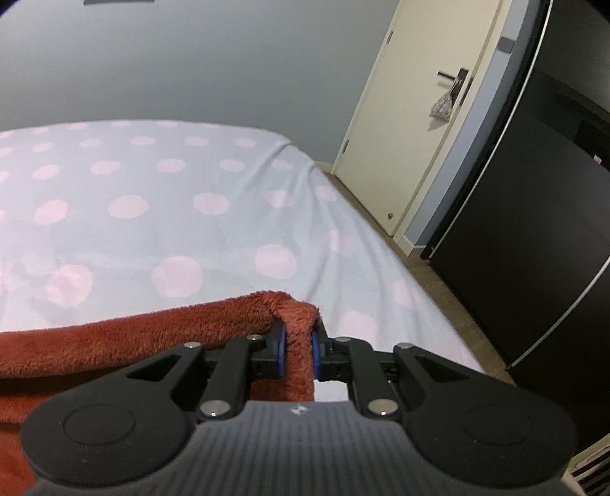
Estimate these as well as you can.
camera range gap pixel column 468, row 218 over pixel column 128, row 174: 878 millimetres
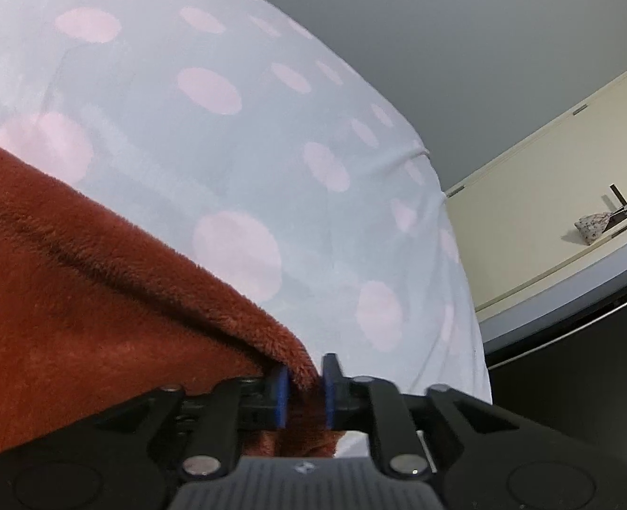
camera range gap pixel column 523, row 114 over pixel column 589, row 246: 396 millimetres
